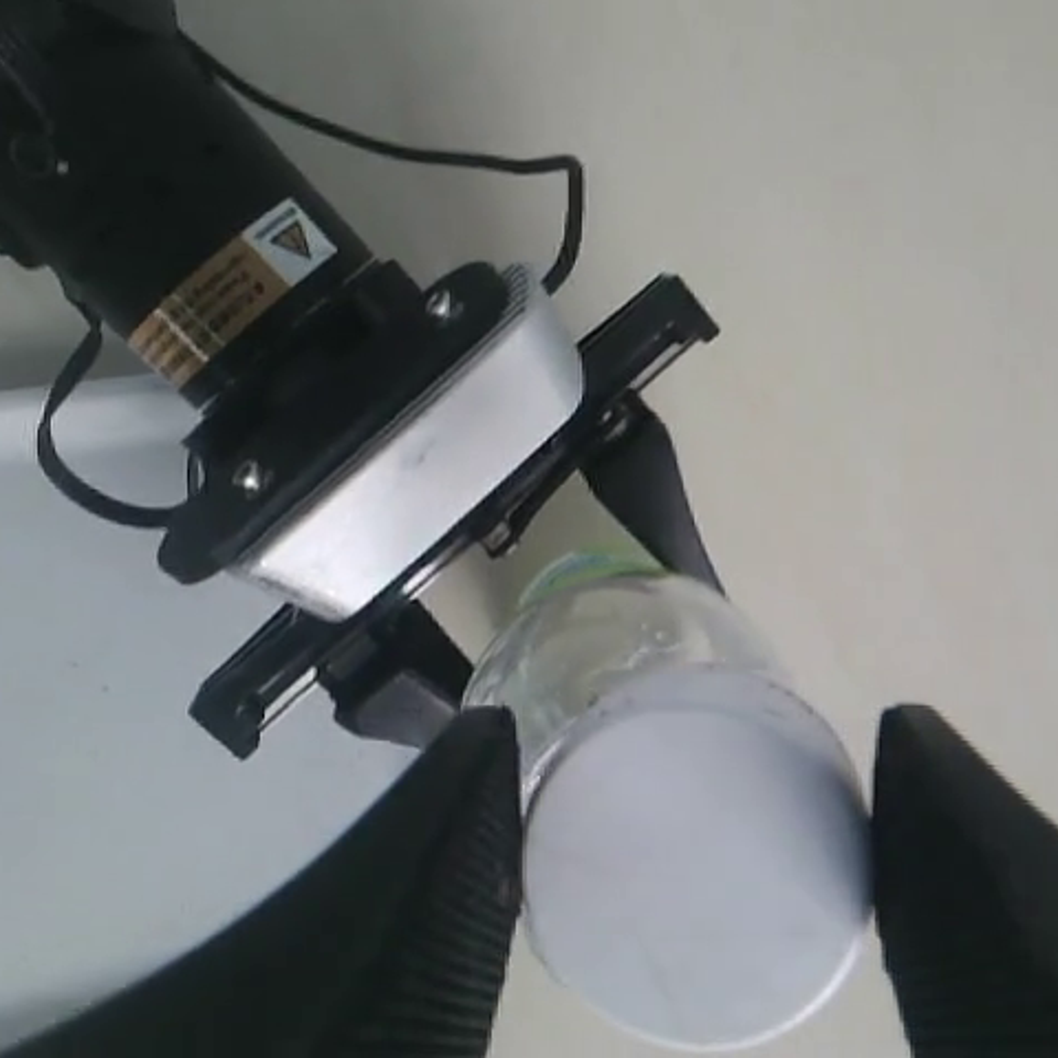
The longest measurement of the label at pixel (281, 247) is around 4.7 cm.
Along the camera's viewing axis, the label at pixel (281, 247) is 23.8 cm out.
